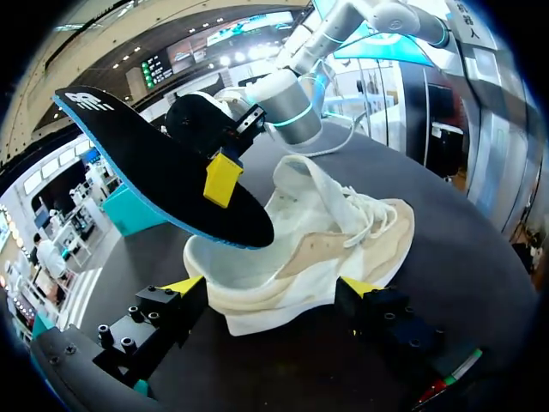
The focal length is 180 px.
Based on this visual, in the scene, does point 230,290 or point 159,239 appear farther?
point 159,239

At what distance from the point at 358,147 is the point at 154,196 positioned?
59.1 cm

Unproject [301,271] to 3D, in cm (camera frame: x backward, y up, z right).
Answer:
(-13.9, -4.9, 2.3)

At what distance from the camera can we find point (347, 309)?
85 mm

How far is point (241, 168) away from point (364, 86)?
1.630 meters

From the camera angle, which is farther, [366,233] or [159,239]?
[159,239]

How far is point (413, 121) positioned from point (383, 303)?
216.9 centimetres

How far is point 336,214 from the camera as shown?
0.138 meters

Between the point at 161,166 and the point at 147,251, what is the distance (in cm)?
37.1

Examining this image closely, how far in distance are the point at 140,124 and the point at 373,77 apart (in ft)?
12.978

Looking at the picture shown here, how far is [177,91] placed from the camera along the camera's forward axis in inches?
189.90

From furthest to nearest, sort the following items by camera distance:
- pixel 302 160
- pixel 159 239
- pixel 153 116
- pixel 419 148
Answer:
1. pixel 153 116
2. pixel 419 148
3. pixel 159 239
4. pixel 302 160

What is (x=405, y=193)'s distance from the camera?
29.6 cm

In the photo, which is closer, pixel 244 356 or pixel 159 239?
pixel 244 356

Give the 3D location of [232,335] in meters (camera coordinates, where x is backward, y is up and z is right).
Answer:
(-0.174, -0.147, -0.047)

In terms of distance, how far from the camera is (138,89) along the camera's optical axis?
14.059 ft

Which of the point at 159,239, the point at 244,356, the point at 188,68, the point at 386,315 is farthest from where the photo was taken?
the point at 188,68

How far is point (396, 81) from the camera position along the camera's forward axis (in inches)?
46.98

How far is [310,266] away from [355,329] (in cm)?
7.1

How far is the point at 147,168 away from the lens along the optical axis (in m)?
0.096

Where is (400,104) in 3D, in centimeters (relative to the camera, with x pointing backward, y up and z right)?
(-131.8, 112.1, 134.9)

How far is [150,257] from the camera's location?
1.117 feet

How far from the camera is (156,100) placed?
4811mm
